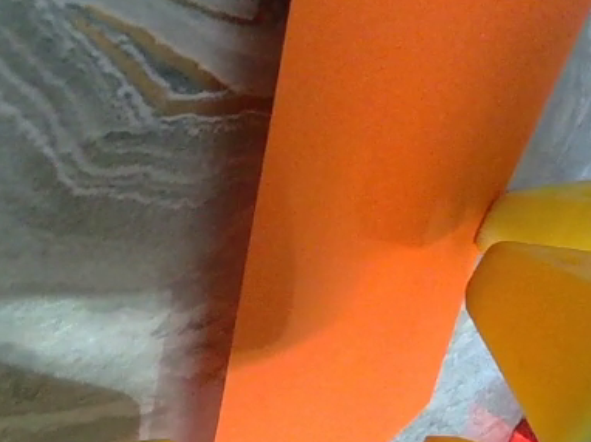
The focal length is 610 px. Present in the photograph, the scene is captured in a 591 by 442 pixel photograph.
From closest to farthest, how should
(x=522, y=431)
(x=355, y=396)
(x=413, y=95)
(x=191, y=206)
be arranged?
(x=191, y=206)
(x=413, y=95)
(x=355, y=396)
(x=522, y=431)

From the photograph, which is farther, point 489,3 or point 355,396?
point 355,396

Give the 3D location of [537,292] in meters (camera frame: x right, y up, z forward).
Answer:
(0.044, -0.013, 0.109)

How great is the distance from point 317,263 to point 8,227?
5.4 cm

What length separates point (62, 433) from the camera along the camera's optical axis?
0.08 m

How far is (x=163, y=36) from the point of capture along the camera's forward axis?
6.4 centimetres

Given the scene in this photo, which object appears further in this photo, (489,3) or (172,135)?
(489,3)

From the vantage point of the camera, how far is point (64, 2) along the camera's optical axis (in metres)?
0.06

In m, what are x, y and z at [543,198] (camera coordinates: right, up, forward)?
(0.061, 0.005, 0.151)

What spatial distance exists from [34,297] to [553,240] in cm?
12.7

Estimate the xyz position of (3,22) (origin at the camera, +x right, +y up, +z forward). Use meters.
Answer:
(-0.025, 0.017, 0.052)

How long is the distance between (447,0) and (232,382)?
0.07m

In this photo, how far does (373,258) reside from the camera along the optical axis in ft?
0.39

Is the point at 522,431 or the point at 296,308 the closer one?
the point at 296,308

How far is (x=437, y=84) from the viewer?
0.10 metres

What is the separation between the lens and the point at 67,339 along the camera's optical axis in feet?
0.24

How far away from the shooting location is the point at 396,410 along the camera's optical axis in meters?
0.18

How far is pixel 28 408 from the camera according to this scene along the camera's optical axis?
73mm

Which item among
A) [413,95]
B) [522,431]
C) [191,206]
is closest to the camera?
[191,206]

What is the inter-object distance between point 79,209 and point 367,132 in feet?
0.16

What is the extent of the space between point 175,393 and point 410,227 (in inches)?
2.27

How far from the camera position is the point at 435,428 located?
0.22 m
